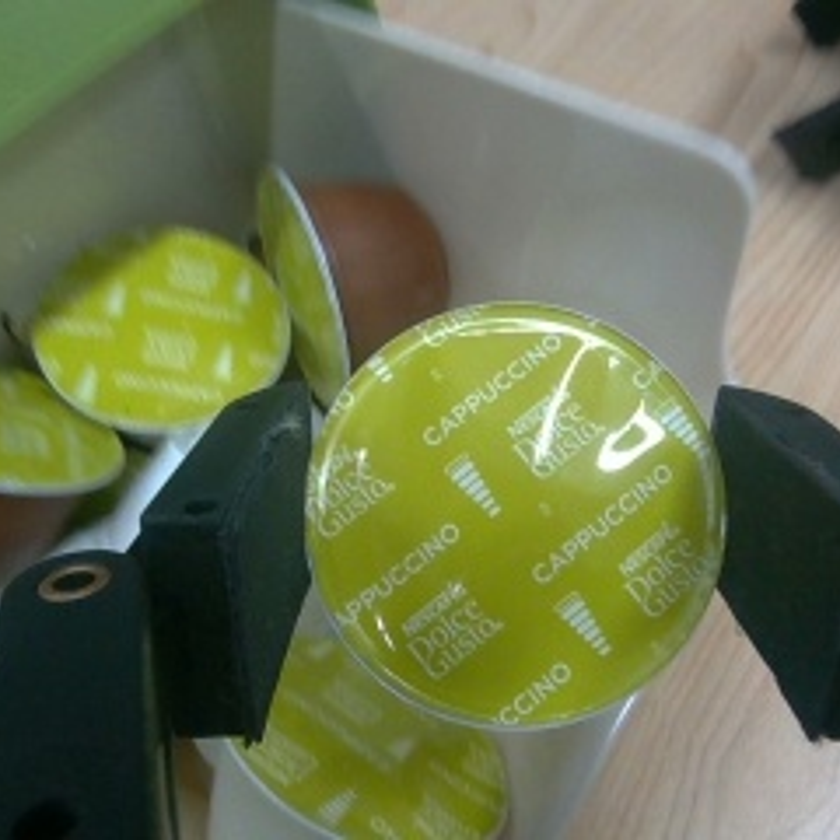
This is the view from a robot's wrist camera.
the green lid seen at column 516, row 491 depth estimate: 8.9 cm
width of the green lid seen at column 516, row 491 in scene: 4.9 cm
